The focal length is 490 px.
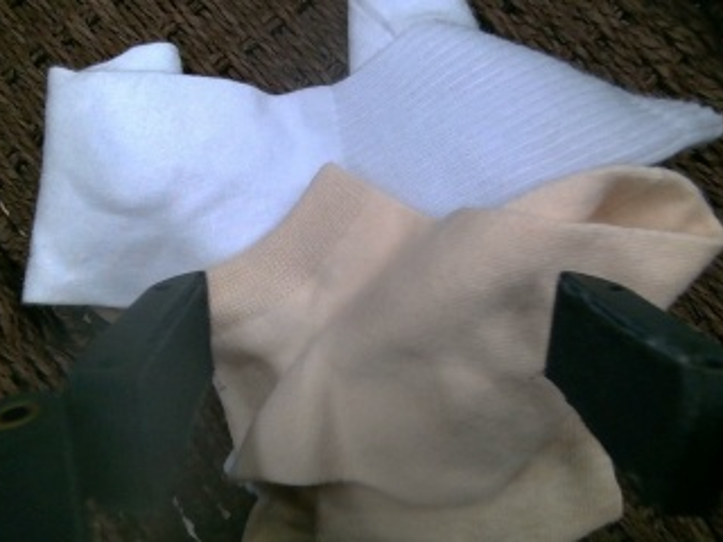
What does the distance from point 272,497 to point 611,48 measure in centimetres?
18.6

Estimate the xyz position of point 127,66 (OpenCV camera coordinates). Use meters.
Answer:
(-0.079, -0.069, 0.161)

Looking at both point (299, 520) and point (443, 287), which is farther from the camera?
point (299, 520)

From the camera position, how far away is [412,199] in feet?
0.47

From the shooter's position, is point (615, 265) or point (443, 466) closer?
point (615, 265)

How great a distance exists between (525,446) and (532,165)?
0.07 metres

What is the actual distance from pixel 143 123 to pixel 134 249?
0.04 meters

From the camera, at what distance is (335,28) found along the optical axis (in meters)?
0.17

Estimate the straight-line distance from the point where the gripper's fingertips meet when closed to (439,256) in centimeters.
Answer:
1.9

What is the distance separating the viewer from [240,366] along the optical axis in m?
0.15

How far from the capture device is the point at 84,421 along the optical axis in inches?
2.46

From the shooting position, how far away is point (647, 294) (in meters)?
0.10

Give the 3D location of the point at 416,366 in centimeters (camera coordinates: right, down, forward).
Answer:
(1.4, 2.4, 12.3)

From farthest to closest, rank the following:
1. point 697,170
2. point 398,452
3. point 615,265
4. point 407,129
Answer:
point 697,170 > point 407,129 > point 398,452 > point 615,265

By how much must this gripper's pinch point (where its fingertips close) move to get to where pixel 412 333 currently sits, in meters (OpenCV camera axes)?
(0.009, 0.009, 0.009)

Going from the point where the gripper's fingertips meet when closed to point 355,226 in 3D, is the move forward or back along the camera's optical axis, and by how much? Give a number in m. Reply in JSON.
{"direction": "forward", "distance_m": 0.027}

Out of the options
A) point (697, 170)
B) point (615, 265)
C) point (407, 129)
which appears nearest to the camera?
point (615, 265)

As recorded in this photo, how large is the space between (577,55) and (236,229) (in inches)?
5.17

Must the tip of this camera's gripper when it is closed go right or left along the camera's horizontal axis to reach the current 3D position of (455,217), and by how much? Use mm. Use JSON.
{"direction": "right", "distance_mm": 20}

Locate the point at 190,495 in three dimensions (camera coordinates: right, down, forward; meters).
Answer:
(-0.058, 0.077, 0.164)

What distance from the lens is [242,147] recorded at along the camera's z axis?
6.06 inches

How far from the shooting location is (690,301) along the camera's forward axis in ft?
0.55

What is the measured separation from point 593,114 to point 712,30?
0.259 feet

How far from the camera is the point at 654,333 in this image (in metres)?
0.07

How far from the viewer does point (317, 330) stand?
136mm

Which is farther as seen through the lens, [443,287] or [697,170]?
[697,170]

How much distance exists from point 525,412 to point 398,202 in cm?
6.4
